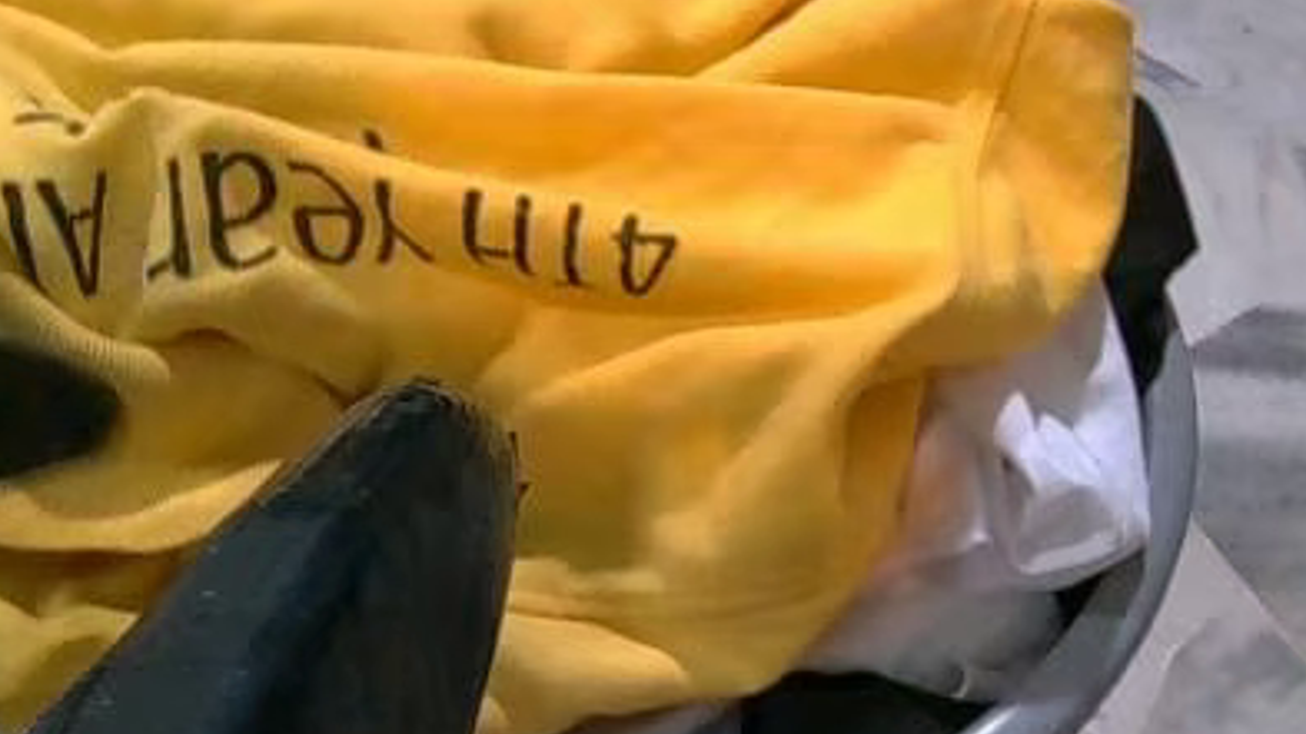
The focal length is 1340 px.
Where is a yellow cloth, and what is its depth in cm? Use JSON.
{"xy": [573, 107], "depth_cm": 29.0}
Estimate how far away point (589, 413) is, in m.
0.275
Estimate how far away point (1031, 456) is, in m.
0.291
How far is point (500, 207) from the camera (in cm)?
27.2
